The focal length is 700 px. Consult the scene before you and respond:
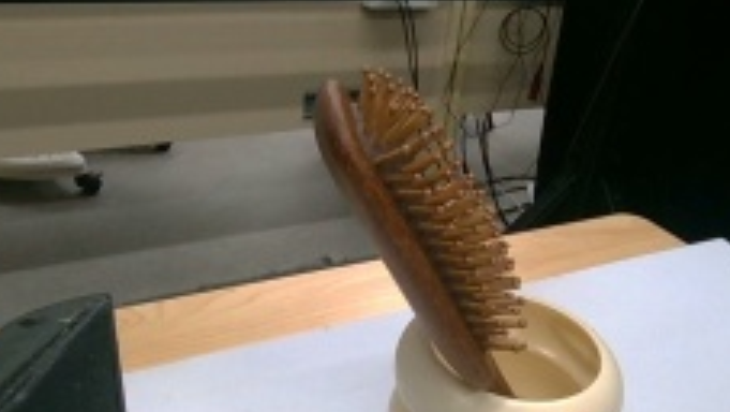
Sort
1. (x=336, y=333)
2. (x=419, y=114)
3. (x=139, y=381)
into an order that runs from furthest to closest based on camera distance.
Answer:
(x=336, y=333) > (x=139, y=381) > (x=419, y=114)

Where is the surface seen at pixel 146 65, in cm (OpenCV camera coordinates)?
(-42.5, -26.9, 140.0)

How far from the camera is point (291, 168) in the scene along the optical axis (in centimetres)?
217.4

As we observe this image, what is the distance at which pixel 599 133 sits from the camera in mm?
1497

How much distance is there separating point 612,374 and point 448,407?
7.5cm

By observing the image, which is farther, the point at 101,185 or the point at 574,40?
the point at 101,185

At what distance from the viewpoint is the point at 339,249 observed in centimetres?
177.7

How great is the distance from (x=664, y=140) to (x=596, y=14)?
32.9cm

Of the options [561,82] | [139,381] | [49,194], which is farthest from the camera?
[49,194]

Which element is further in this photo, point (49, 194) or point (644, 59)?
point (49, 194)

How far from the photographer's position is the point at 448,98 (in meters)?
1.75

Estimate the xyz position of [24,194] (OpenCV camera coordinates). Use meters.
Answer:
(-0.904, -0.027, 1.877)

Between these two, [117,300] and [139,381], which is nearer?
[139,381]

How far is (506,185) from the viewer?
79.17 inches

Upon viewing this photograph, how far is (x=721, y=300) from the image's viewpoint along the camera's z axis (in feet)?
1.77

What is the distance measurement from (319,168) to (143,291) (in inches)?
31.14

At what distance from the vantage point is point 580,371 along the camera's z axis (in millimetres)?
315

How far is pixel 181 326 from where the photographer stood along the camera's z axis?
1.584 feet

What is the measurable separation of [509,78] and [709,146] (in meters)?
0.51

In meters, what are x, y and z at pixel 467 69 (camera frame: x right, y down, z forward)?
(0.251, -0.327, 1.728)

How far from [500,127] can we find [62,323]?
214.3cm

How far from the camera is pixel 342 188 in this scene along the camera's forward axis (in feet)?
0.76

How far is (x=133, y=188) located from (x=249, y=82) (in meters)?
0.64
